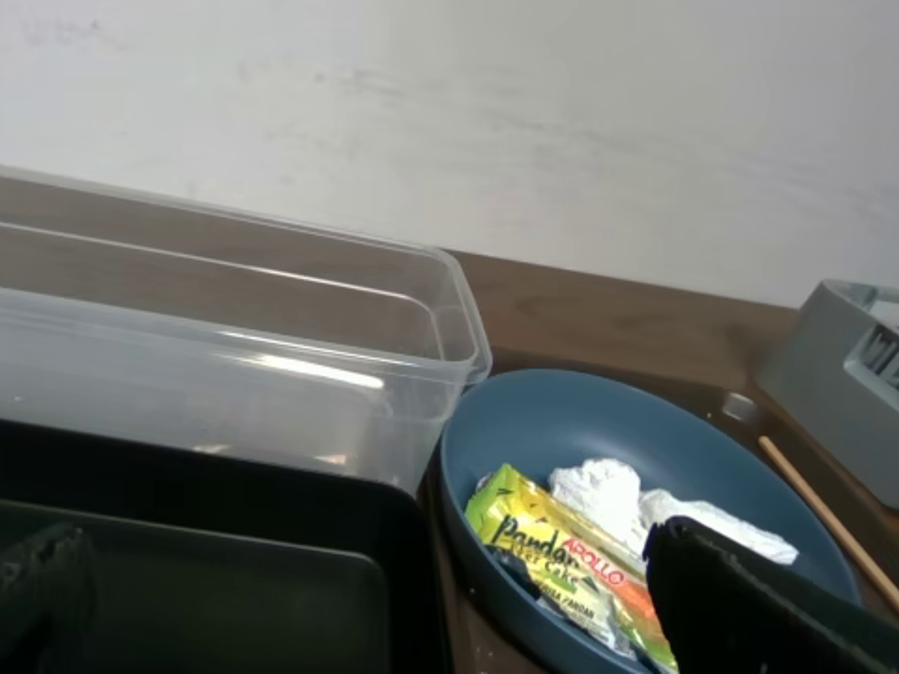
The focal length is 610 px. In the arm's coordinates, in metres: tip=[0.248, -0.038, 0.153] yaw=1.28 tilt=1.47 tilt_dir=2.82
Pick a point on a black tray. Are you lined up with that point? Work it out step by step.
Black tray: pixel (265, 560)
Going straight down, the gripper lands: below the image
Error right in the image ≈ -0.008 m
Error up in the image ≈ 0.117 m
Image right, in the arm's axes = (cos(yaw), sin(yaw)) = (cos(1.28), sin(1.28)) = (0.287, 0.958)
Image up, in the arm's axes = (-sin(yaw), cos(yaw)) = (-0.958, 0.287)
Move = error right * image right + error up * image up = -0.008 * (0.287, 0.958) + 0.117 * (-0.958, 0.287) = (-0.114, 0.026) m
New position = tip + move = (0.248, -0.038) + (-0.114, 0.026) = (0.134, -0.012) m
Length of the move = sqrt((-0.114)^2 + 0.026^2) = 0.117 m
Lined up (within 0.02 m)? 0.117 >= 0.02, so no
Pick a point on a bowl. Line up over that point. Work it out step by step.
Bowl: pixel (540, 420)
Going straight down, the gripper lands: below the image
Error right in the image ≈ 0.142 m
Error up in the image ≈ 0.226 m
Image right, in the arm's axes = (cos(yaw), sin(yaw)) = (cos(1.28), sin(1.28)) = (0.287, 0.958)
Image up, in the arm's axes = (-sin(yaw), cos(yaw)) = (-0.958, 0.287)
Move = error right * image right + error up * image up = 0.142 * (0.287, 0.958) + 0.226 * (-0.958, 0.287) = (-0.176, 0.201) m
New position = tip + move = (0.248, -0.038) + (-0.176, 0.201) = (0.072, 0.163) m
Length of the move = sqrt((-0.176)^2 + 0.201^2) = 0.267 m
Lined up before moving (within 0.02 m)? 0.267 >= 0.02, so no
